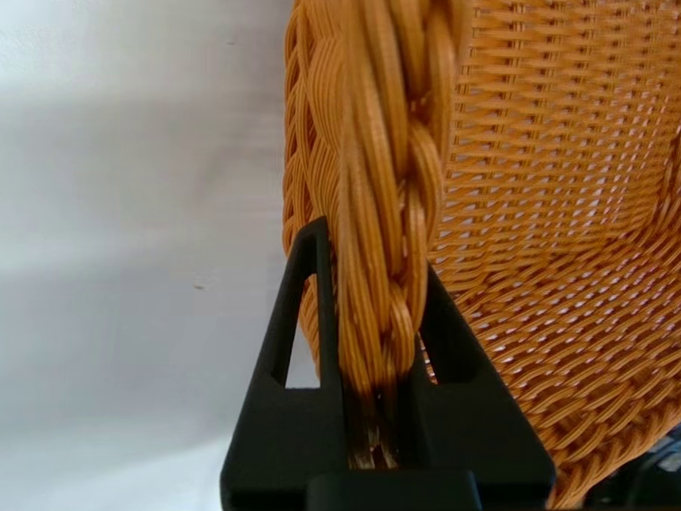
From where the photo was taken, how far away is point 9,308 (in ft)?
0.524

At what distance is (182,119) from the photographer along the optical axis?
171 mm

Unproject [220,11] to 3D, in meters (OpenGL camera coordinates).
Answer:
(-0.042, 0.084, -0.167)

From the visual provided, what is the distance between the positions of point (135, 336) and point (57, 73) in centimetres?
9.7

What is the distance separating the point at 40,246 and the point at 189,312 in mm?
61

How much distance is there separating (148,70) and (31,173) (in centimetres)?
5.0

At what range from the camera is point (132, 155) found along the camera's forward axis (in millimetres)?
166

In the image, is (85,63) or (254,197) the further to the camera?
(254,197)

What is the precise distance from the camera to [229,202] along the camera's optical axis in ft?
0.629

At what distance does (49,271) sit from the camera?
0.163m

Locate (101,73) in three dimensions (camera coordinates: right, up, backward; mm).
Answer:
(-77, 58, -153)

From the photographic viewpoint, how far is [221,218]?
19.2 centimetres

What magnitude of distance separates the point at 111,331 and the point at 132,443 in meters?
0.054

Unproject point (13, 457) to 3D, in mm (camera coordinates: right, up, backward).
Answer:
(-122, -75, -176)

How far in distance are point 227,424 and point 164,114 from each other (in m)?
0.142

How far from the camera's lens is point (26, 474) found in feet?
0.594

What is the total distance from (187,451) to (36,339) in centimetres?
8.7

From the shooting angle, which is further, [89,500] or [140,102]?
[89,500]

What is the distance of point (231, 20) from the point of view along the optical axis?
170 millimetres

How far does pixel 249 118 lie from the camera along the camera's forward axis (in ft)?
0.608

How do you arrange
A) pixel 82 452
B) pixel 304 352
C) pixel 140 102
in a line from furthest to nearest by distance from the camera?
pixel 304 352 → pixel 82 452 → pixel 140 102

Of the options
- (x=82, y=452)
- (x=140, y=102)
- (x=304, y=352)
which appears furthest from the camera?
(x=304, y=352)

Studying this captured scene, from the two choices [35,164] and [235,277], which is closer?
[35,164]
